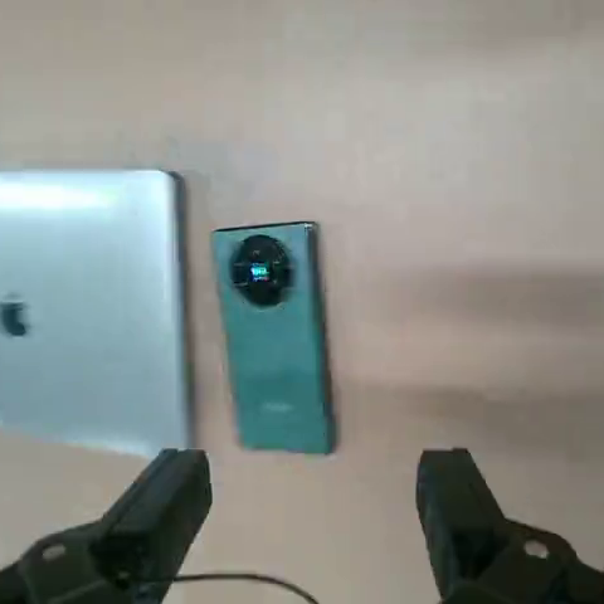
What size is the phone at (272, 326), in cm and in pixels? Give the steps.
Physical size ≈ 15.2 cm
Opposite edges: (263, 224), (285, 451)
Apparent size = √((285 − 263)² + (451 − 224)²) = 228 px
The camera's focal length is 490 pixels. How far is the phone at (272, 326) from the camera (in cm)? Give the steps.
Depth = focal length × physical size ÷ apparent size = 490 × 15.2 ÷ 228 = 32.7 cm
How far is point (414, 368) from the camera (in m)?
0.311
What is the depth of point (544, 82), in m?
0.261
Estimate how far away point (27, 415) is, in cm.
40.1
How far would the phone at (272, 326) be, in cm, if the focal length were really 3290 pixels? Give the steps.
Depth = focal length × physical size ÷ apparent size = 3290 × 15.2 ÷ 228 = 219.3 cm
